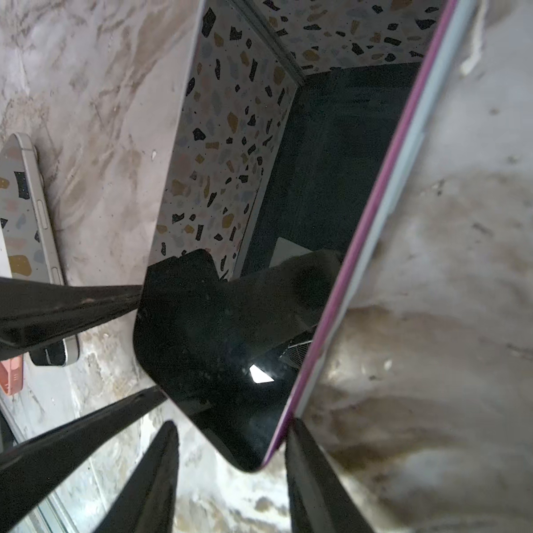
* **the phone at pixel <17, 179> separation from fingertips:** 8.1 in
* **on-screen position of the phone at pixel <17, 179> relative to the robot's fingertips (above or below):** above
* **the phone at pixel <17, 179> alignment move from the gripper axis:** left 5.6 in and up 1.8 in
